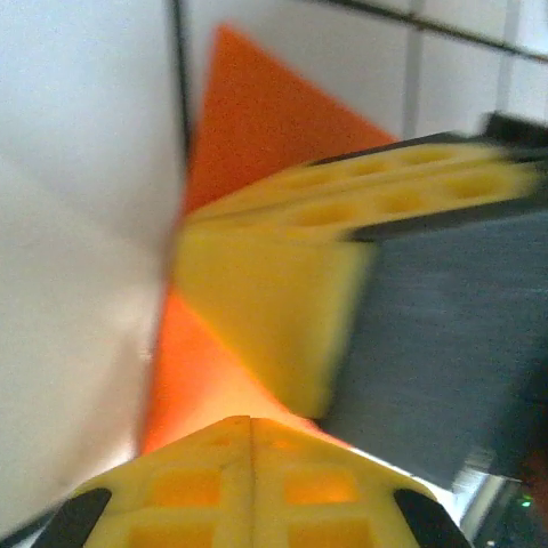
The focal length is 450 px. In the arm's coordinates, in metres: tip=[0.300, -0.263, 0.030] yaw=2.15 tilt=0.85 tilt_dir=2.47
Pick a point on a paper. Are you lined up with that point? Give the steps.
Paper: at (252, 114)
Where the gripper would land if it went straight down: (186, 409)
Error right in the picture ~ 0.020 m
Error up in the picture ~ 0.067 m
Picture right, in the arm's axes = (cos(yaw), sin(yaw)) = (cos(2.15), sin(2.15)) = (-0.547, 0.837)
Picture up, in the arm's axes = (-sin(yaw), cos(yaw)) = (-0.837, -0.547)
Move = error right * picture right + error up * picture up = 0.020 * (-0.547, 0.837) + 0.067 * (-0.837, -0.547) = (-0.067, -0.020) m
Target = tip + move = (0.300, -0.263) + (-0.067, -0.020) = (0.233, -0.283) m
Distance to move = sqrt((-0.067)**2 + (-0.020)**2) = 0.070 m
Lined up (within 0.02 m)? 0.070 >= 0.02, so no
